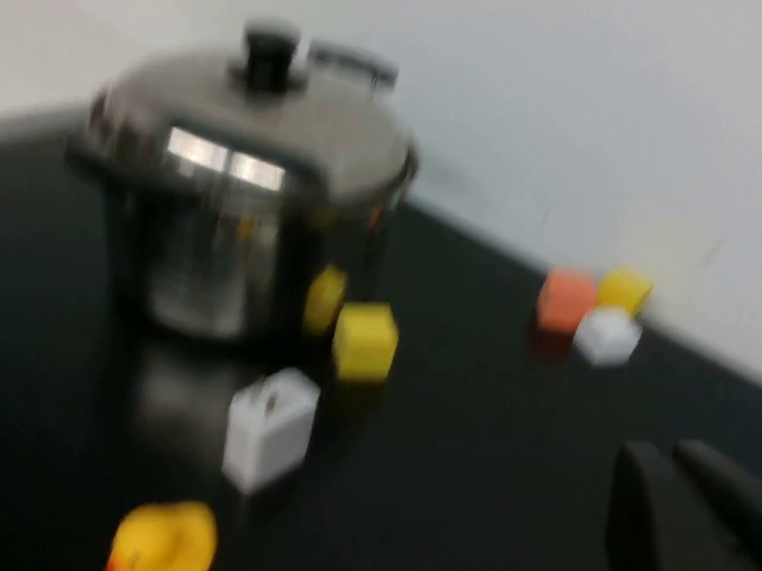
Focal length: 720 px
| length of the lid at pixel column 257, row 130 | 0.21 m |
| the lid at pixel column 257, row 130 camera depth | 0.45 m |
